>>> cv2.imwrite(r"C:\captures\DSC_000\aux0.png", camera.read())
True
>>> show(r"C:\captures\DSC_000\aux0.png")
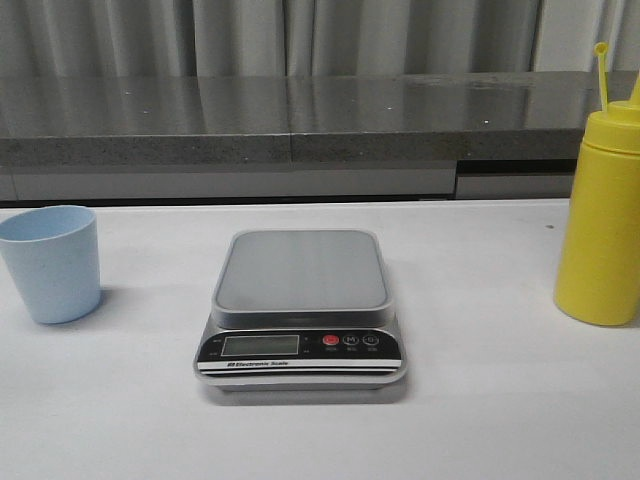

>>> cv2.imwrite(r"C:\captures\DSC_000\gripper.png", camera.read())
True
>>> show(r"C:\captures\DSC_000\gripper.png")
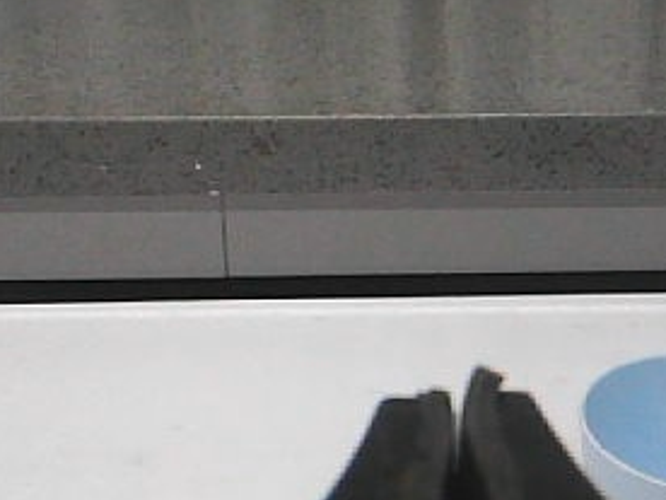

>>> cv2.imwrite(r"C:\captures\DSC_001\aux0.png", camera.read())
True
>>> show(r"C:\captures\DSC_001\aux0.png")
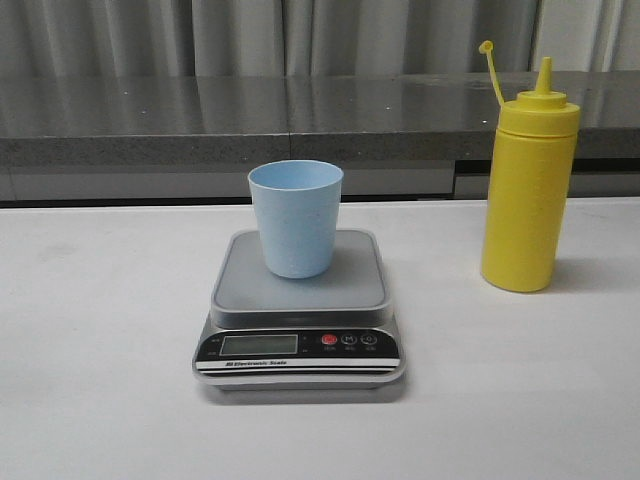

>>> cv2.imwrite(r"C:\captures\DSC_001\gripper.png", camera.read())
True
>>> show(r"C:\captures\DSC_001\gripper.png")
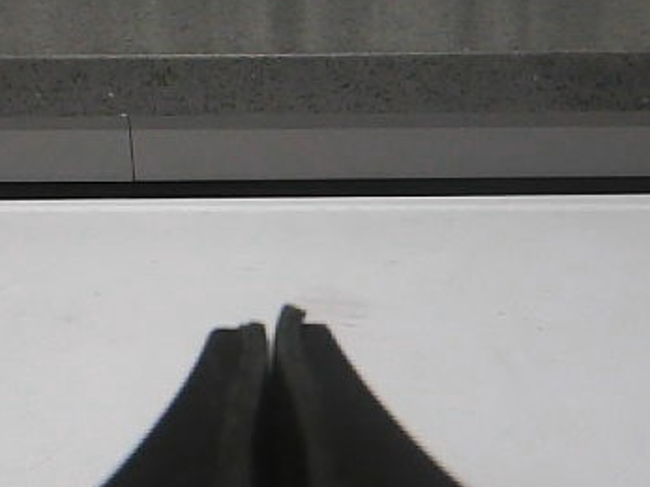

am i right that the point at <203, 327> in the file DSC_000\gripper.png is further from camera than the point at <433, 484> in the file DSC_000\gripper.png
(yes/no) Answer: yes
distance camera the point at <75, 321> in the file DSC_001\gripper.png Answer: Roughly 45.9 cm.
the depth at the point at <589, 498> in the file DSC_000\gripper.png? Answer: That's 9.4 cm.
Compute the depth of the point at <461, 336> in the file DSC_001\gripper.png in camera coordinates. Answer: 45.7 cm, roughly.
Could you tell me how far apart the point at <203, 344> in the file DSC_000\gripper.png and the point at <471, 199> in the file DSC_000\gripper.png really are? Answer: ~14.6 cm
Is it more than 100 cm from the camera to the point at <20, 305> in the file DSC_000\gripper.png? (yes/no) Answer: no
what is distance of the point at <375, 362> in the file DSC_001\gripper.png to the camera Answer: Around 43.8 cm.
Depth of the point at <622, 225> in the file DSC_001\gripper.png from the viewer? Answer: The point at <622, 225> in the file DSC_001\gripper.png sits about 56.2 cm away.
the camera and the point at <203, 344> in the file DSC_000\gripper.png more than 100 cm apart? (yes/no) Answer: no
